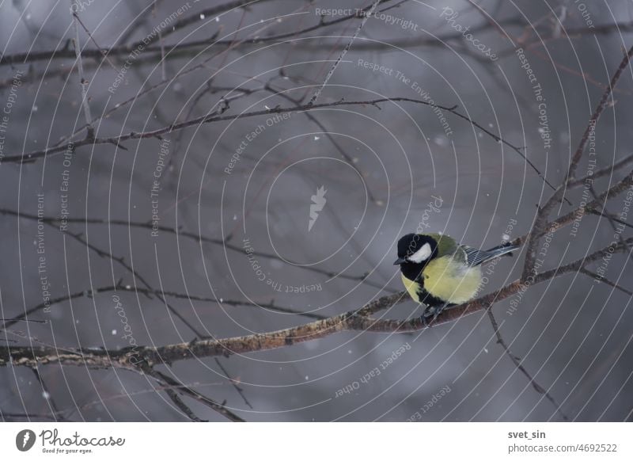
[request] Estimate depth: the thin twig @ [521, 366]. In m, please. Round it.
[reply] About 0.67 m.
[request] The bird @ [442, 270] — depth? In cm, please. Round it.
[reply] About 65 cm.
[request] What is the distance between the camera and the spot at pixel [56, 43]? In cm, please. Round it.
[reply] About 66 cm.
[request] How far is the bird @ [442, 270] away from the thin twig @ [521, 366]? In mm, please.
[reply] About 116 mm.
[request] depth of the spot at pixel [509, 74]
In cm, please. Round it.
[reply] About 67 cm.
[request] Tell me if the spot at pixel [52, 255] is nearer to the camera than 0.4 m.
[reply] No.
